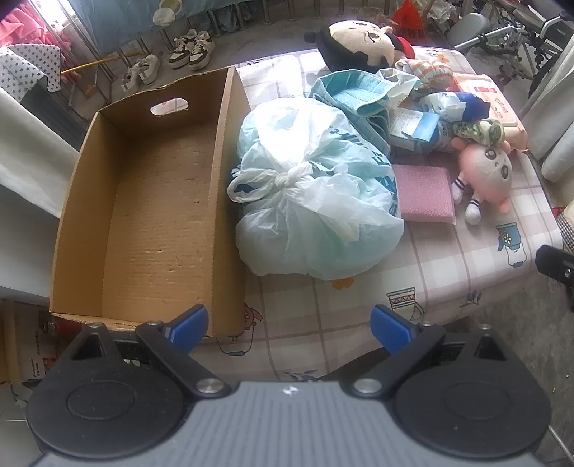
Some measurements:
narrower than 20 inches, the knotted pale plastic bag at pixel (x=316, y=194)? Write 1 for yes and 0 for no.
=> 1
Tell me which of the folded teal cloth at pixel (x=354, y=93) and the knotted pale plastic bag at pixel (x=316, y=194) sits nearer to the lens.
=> knotted pale plastic bag
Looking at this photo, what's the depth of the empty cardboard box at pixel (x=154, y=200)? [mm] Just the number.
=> 416
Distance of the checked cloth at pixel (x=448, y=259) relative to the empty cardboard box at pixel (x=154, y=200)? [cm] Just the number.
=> 47.5
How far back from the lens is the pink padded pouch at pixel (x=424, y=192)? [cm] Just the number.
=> 33.9
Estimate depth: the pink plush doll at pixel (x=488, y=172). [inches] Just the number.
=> 11.6
